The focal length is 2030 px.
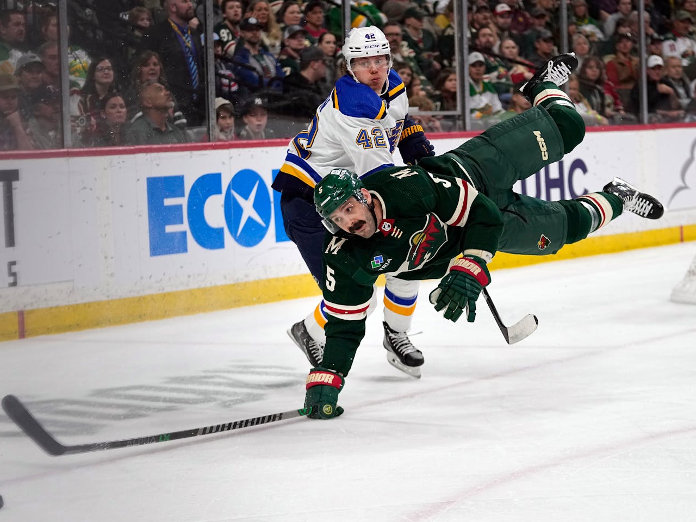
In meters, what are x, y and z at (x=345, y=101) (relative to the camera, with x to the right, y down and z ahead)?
(-0.01, -0.52, 6.59)

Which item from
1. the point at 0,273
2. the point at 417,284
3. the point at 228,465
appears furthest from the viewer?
the point at 0,273

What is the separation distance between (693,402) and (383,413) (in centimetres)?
98

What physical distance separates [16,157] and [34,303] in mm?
706

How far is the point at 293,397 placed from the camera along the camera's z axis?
7.12m

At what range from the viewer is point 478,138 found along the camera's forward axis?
23.2ft

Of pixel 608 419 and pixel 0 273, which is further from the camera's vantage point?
pixel 0 273

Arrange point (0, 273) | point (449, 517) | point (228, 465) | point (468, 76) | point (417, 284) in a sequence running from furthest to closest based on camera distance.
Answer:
point (468, 76) > point (0, 273) > point (417, 284) > point (228, 465) > point (449, 517)

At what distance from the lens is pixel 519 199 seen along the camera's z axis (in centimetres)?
700

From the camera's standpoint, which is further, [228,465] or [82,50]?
[82,50]

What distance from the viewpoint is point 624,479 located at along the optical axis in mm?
4824

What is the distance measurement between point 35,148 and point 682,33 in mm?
9050

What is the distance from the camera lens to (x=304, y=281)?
12.2 metres

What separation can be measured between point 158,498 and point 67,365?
3718mm

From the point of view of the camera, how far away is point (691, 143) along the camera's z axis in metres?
16.7

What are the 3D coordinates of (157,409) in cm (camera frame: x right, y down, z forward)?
(-64, 50, 687)

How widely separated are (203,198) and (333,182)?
567 cm

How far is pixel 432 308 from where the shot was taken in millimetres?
10958

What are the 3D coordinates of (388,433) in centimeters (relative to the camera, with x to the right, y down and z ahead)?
(12, 51, 598)

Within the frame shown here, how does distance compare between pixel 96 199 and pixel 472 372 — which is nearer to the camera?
pixel 472 372

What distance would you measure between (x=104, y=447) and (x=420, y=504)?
1316 millimetres

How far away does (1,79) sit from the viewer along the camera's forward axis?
9846mm

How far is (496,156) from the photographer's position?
6.88 metres
